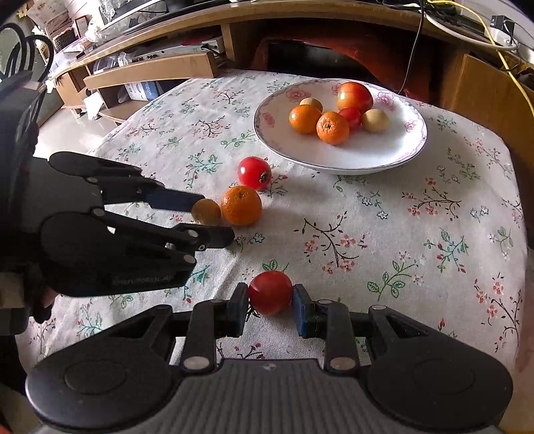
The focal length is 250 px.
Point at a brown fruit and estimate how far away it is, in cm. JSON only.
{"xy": [206, 211], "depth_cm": 19.3}
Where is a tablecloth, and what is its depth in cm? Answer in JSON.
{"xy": [417, 234], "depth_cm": 17.3}
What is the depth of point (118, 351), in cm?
5.3
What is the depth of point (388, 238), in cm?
17.6
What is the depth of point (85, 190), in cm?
12.4
